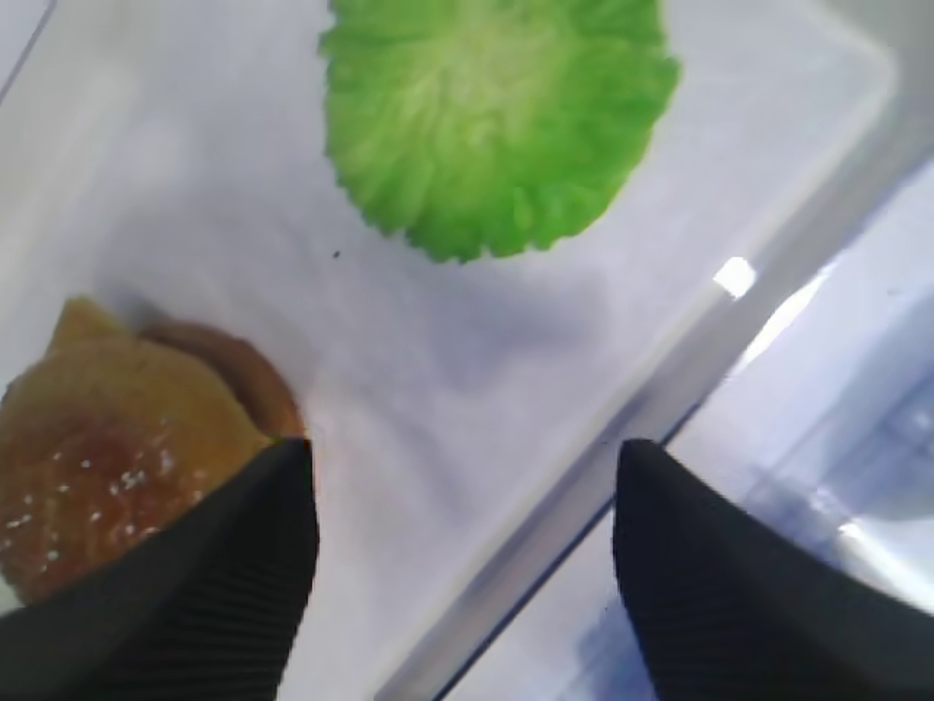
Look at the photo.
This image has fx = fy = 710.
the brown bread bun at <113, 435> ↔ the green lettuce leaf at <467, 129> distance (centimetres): 14
